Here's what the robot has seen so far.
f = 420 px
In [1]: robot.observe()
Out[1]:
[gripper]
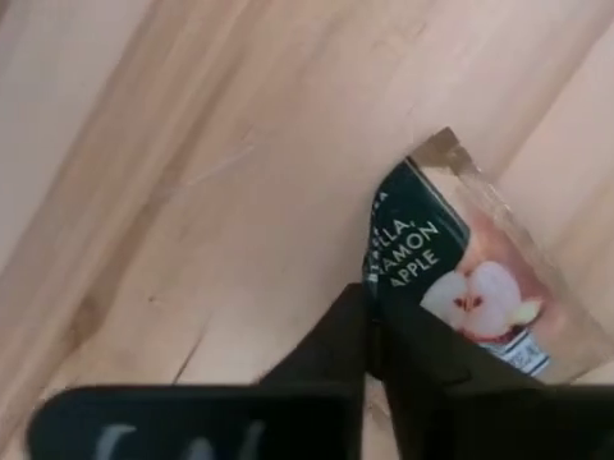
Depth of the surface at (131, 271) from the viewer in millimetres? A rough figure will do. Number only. 85
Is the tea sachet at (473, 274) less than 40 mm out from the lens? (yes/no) No
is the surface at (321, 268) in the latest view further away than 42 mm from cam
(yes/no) Yes
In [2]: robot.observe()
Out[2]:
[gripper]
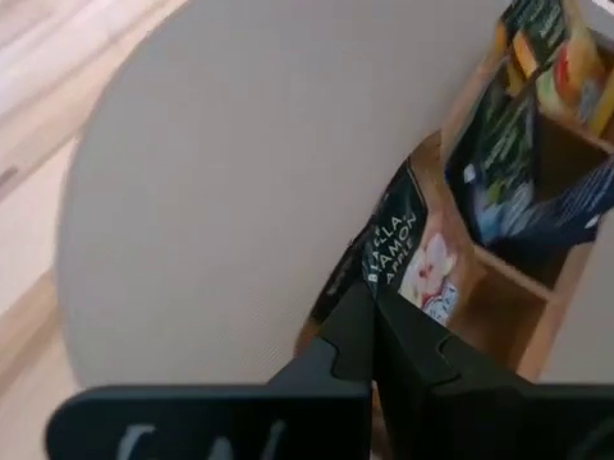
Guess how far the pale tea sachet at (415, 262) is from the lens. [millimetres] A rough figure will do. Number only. 119
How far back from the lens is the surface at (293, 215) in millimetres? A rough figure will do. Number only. 208
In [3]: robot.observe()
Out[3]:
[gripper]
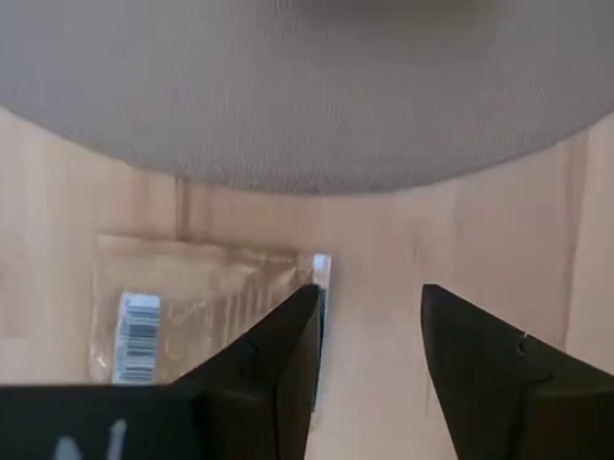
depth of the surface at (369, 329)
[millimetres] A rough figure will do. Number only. 138
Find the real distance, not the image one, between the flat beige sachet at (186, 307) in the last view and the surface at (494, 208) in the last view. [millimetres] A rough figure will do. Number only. 106
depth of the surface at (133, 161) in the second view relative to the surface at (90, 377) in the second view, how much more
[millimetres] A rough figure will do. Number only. 34
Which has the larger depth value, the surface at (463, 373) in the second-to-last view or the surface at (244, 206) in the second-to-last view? surface at (244, 206) in the second-to-last view
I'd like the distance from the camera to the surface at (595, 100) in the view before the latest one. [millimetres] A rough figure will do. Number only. 197
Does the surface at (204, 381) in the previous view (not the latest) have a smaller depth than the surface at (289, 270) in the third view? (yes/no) No
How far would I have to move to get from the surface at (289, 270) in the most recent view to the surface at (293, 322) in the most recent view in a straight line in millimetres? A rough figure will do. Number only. 54
